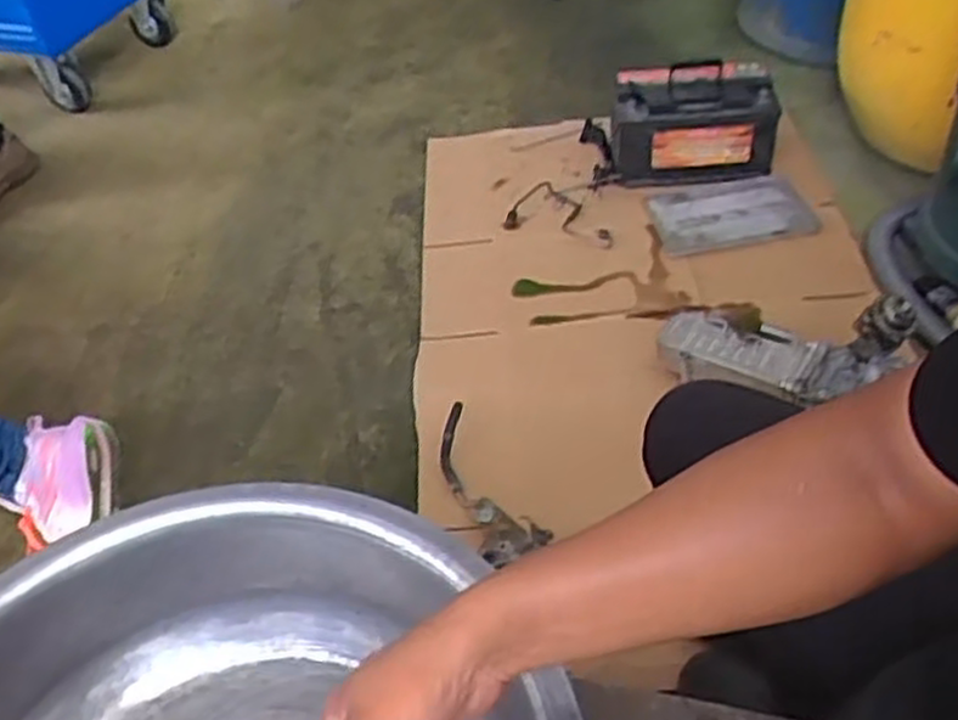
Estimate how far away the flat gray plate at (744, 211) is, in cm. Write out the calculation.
Endpoints: (654, 228), (805, 201)
True size ≈ 28.9 cm
Size in the image = √((805 - 654)² + (228 - 201)²) = 153 px
Focal length ≈ 910 px
Depth = focal length × true size / size in the image = 910 × 28.9 / 153 = 171.9 cm
